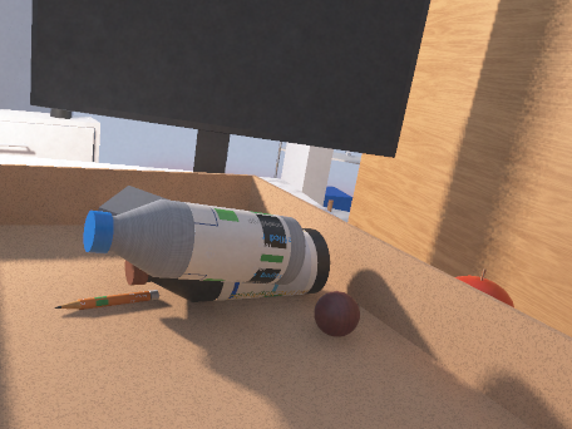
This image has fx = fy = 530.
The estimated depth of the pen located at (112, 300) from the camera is 44.6 centimetres.
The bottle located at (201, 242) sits 38.4 centimetres from the camera.
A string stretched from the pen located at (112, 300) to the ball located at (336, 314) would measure 19.3 centimetres.
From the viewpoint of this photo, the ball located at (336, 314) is 44.9 centimetres away.
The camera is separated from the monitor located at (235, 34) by 85.2 centimetres.
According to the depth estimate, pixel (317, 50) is 86.6 centimetres from the camera.
